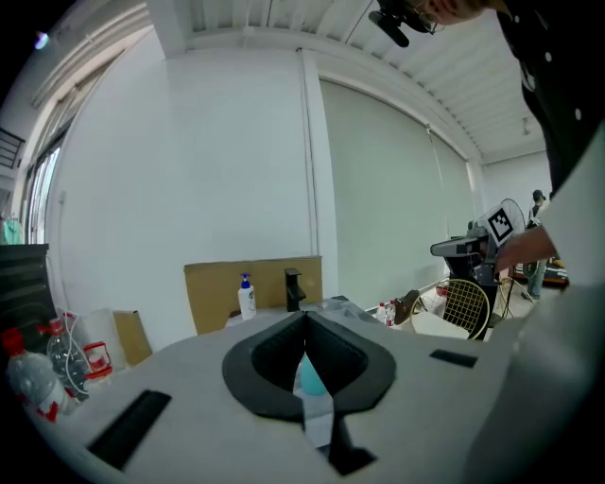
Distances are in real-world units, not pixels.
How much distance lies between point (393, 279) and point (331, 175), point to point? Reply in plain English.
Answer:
Best guess: 99.8 centimeters.
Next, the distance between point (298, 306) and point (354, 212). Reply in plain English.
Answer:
That's roughly 73.4 centimeters.
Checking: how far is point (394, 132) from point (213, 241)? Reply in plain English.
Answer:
Somewhere around 179.7 centimeters.
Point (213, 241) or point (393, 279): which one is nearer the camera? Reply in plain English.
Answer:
Point (213, 241) is in front.
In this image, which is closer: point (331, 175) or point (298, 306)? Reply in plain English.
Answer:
The closer one is point (298, 306).
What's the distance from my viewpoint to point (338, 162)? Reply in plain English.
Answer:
Estimated at 91.8 centimeters.
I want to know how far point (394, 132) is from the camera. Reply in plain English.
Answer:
The camera is 108.6 centimeters from point (394, 132).
